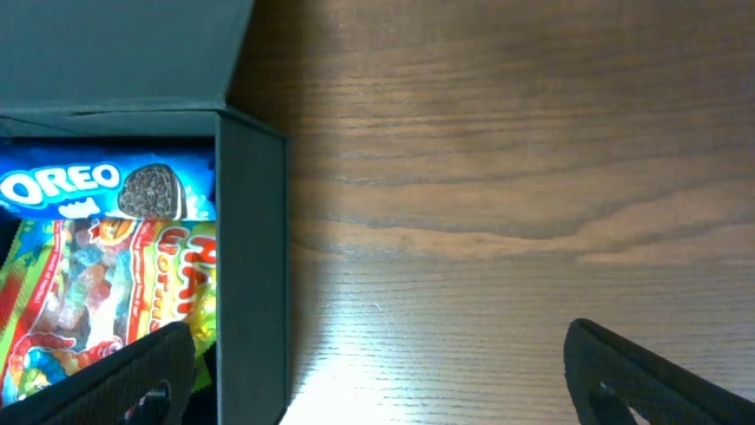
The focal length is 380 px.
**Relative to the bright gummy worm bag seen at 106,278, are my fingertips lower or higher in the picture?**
Lower.

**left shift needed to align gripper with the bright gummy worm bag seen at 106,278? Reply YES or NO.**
YES.

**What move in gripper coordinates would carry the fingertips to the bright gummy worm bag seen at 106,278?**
Left by 16.7 centimetres, down by 6.5 centimetres, forward by 12.4 centimetres.

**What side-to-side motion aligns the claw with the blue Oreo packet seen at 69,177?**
Left by 17.6 centimetres.

